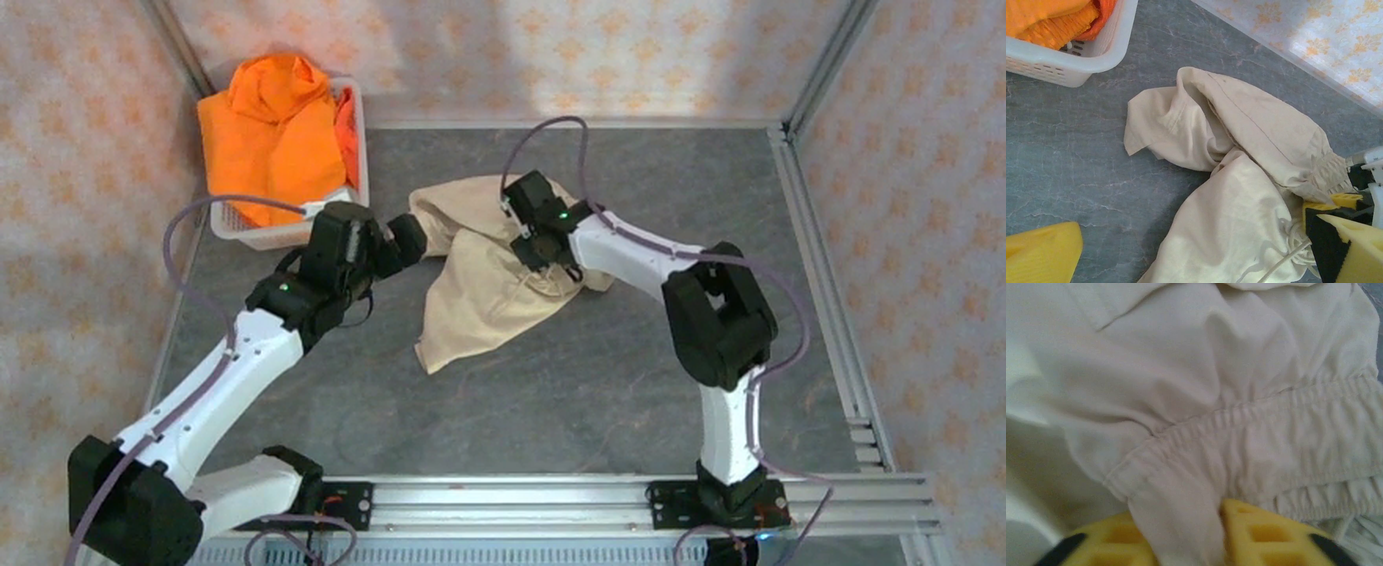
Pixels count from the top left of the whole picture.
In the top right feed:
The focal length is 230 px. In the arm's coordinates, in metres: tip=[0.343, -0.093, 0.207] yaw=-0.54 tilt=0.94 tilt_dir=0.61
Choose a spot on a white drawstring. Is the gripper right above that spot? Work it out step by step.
White drawstring: pixel (1287, 258)
Going straight down, the gripper lands at: (1112, 231)
Offset right in the image ≈ 0.196 m
Offset up in the image ≈ -0.032 m
Image right, in the arm's axes = (cos(yaw), sin(yaw)) = (cos(-0.54), sin(-0.54)) = (0.858, -0.514)
Image up, in the arm's axes = (-sin(yaw), cos(yaw)) = (0.514, 0.858)
Move = offset right × image right + offset up × image up = 0.196 × (0.858, -0.514) + (-0.032) × (0.514, 0.858) = (0.152, -0.128) m
New position = tip + move = (0.343, -0.093) + (0.152, -0.128) = (0.495, -0.221) m
Distance to move = √(0.152² + (-0.128)²) = 0.199 m
Lined up (within 0.02 m)? 0.199 ≥ 0.02, so no
